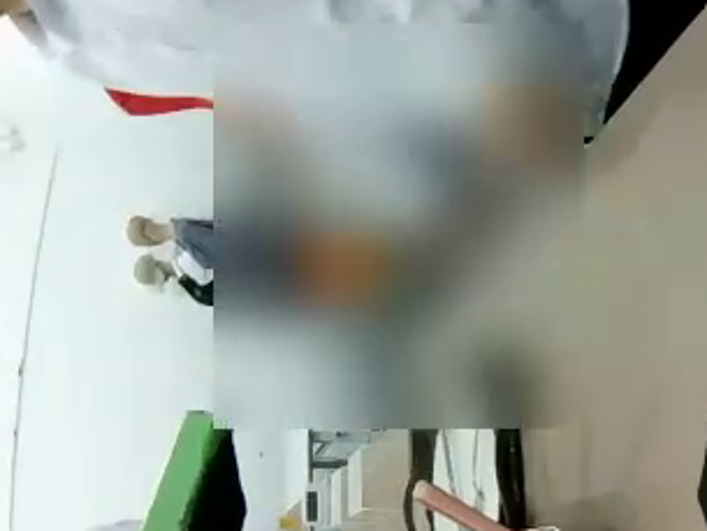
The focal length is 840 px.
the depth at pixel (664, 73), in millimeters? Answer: around 638mm
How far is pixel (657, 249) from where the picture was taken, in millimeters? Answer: around 632mm
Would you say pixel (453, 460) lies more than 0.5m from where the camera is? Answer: yes
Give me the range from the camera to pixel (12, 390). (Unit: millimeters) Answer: around 4805mm
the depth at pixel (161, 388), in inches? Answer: around 200.7in
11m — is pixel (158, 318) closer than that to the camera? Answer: yes
